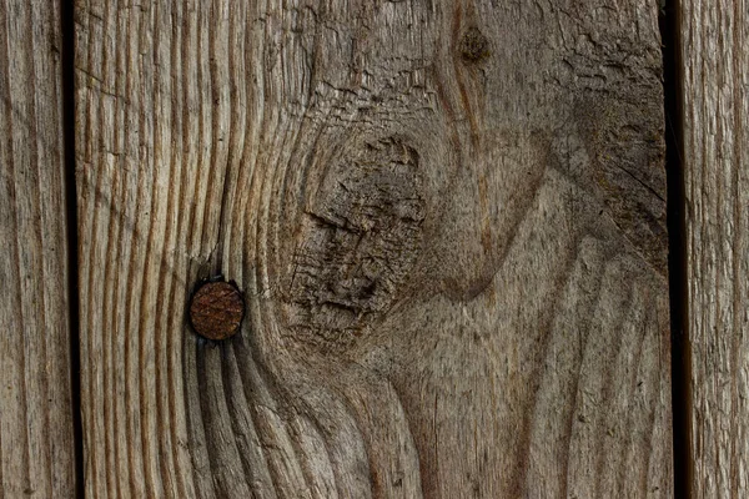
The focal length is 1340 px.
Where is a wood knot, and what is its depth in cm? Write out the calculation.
Pixel: (357, 240)
Opposite edges: (317, 332), (400, 140)
Size in pixels = sqrt((400 - 317)^2 + (332 - 140)^2) = 209 px
True size ≈ 3.3 cm
Depth = focal length * true size / size in pixels = 1340 * 3.3 / 209 = 21.2 cm
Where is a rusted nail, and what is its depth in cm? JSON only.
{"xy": [216, 310], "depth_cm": 20.9}
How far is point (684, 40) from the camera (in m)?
0.216
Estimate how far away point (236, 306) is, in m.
0.208
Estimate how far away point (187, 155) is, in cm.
20.9
